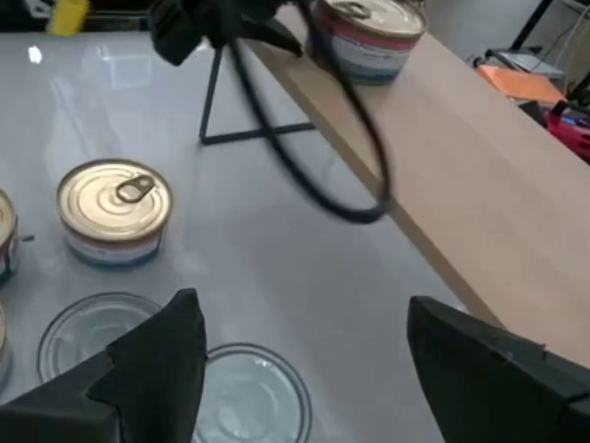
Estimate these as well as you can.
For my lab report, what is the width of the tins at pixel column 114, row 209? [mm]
82 mm
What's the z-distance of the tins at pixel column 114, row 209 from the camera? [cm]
34.5 cm
